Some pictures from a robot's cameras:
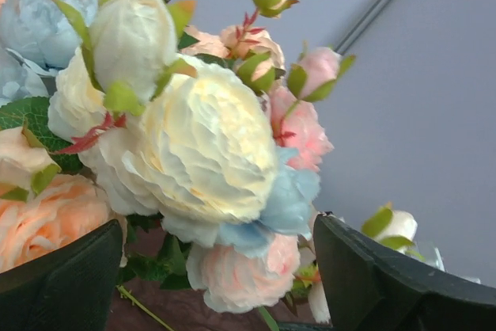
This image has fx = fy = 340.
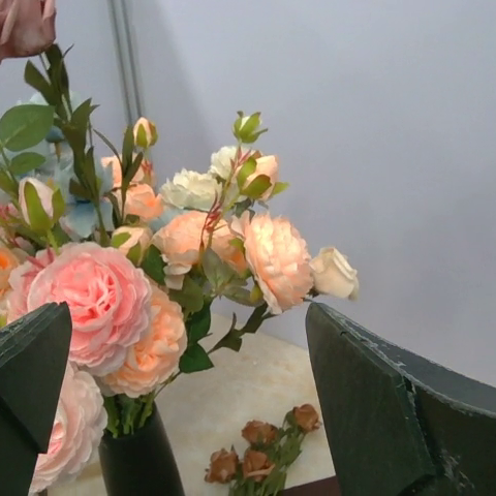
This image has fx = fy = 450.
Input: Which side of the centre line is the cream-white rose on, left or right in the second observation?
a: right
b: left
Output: a
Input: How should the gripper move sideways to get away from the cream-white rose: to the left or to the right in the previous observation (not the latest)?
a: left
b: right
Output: b
